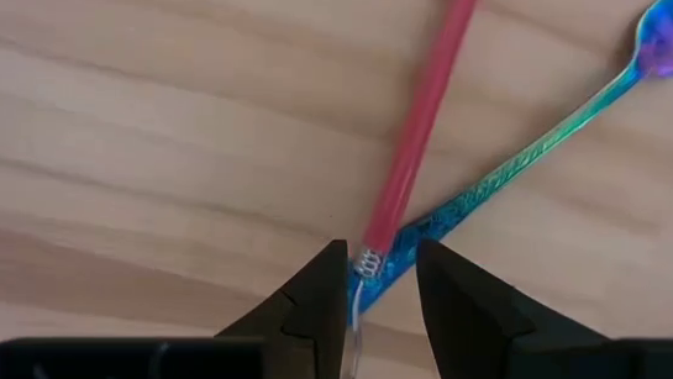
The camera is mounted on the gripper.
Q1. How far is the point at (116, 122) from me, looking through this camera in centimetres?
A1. about 14 cm

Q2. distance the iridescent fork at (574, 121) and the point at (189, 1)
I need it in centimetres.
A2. about 13 cm

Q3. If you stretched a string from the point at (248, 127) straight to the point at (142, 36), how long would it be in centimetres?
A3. about 5 cm

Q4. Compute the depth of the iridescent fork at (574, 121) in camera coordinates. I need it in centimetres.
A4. about 13 cm

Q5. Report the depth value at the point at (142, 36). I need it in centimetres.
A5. about 13 cm

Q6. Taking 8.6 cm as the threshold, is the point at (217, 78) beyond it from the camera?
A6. yes

